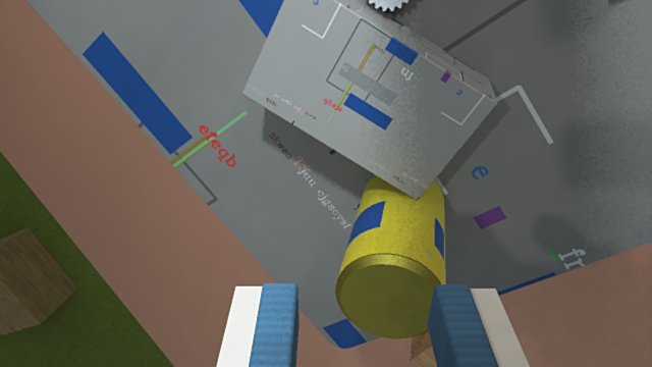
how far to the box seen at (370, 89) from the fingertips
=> Distance from the claw tips to the box seen at (370, 89) is estimated at 7.2 inches.
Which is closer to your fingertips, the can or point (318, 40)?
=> Between point (318, 40) and the can, the end-of-arm tool is nearest to the can.
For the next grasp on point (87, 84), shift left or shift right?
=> Relative to my fingers, point (87, 84) is on my left.
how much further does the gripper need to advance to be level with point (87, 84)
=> The forward offset of point (87, 84) from the gripper's fingertips along the tool axis is 11.4 inches.
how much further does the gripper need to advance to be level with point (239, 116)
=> Only counting the approach direction, point (239, 116) is forward of the fingertip plane by 10.1 inches.
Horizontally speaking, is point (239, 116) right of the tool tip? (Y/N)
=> N
